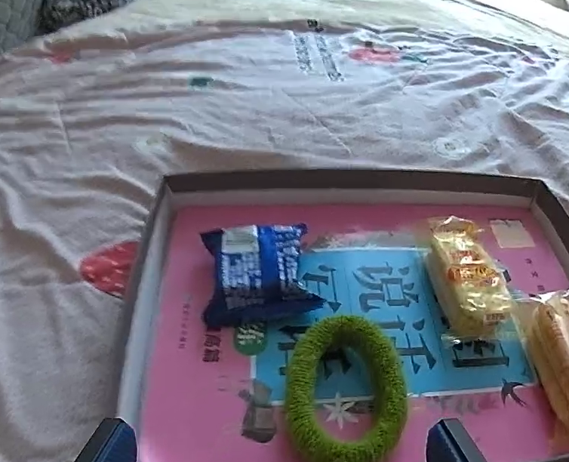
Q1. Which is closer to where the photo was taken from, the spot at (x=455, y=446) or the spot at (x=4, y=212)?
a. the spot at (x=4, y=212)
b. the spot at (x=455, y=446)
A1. b. the spot at (x=455, y=446)

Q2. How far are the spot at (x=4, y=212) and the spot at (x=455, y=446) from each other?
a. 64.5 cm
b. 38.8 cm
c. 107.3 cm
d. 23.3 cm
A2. b. 38.8 cm

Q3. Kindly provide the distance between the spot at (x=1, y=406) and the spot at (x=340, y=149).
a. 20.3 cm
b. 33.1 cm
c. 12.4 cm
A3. b. 33.1 cm

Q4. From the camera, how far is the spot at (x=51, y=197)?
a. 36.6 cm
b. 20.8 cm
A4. a. 36.6 cm

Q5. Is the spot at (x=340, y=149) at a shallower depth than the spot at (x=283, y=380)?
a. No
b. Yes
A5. a. No

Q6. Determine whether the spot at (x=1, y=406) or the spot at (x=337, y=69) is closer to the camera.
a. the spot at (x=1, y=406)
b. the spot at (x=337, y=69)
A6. a. the spot at (x=1, y=406)

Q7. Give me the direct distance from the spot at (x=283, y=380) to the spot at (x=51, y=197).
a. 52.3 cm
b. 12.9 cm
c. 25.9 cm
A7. c. 25.9 cm

